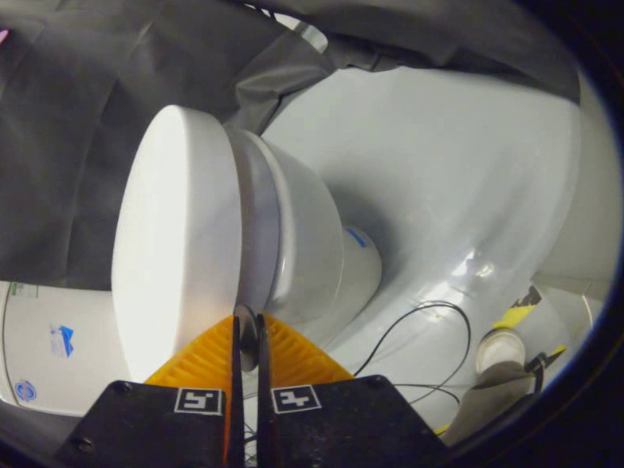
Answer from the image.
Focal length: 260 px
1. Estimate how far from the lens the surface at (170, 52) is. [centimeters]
50.7 cm
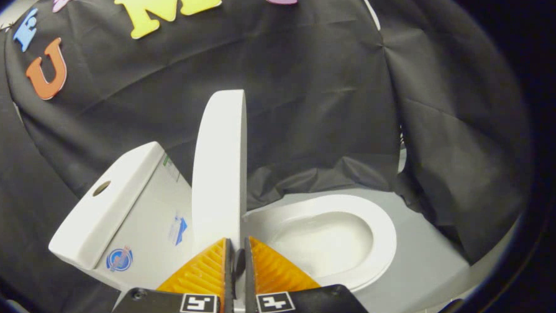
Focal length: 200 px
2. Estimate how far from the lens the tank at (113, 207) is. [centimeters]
20.4 cm
